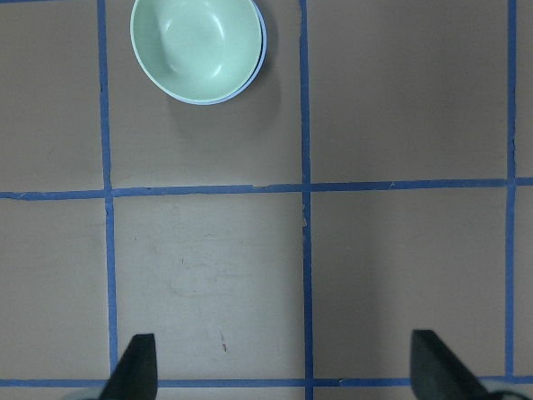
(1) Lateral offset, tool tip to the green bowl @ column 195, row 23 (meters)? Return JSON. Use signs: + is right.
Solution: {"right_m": -0.077}
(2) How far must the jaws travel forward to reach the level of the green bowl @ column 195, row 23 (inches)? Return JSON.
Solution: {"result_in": 13.8}
